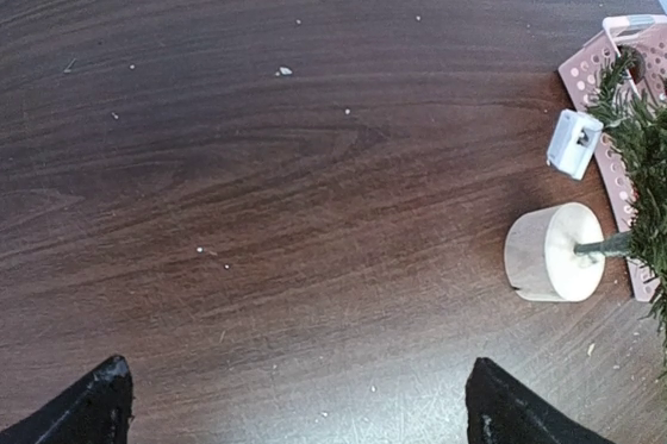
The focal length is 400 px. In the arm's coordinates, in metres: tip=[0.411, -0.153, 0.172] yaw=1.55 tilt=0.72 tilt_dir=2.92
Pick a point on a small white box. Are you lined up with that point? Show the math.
Small white box: at (578, 131)
Spot straight below the gripper: (255, 328)
Gap right in the image ≈ 0.117 m
Gap up in the image ≈ 0.083 m
Image right, in the arm's axes = (cos(yaw), sin(yaw)) = (cos(1.55), sin(1.55)) = (0.021, 1.000)
Image up, in the arm's axes = (-sin(yaw), cos(yaw)) = (-1.000, 0.021)
Move = gap right · image right + gap up · image up = 0.117 · (0.021, 1.000) + 0.083 · (-1.000, 0.021) = (-0.081, 0.119) m
Goal = tip + move = (0.411, -0.153) + (-0.081, 0.119) = (0.330, -0.034) m
Length of the move = √((-0.081)² + 0.119²) = 0.144 m
Lined up (within 0.02 m)? 0.144 ≥ 0.02, so no
